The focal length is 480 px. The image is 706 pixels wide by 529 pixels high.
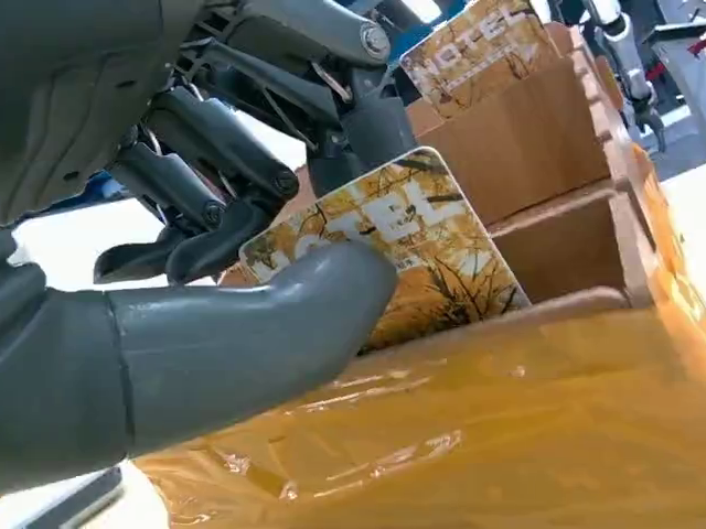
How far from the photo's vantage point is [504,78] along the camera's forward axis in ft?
0.651

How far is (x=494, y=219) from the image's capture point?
0.723 ft

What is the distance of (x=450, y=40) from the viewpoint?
0.193 meters

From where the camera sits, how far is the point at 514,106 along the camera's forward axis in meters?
0.198

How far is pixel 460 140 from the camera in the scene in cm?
21.3

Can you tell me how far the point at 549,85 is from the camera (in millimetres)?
190

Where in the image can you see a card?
(400, 248)

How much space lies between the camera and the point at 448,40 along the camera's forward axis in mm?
193

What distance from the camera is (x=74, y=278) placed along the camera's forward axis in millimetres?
477
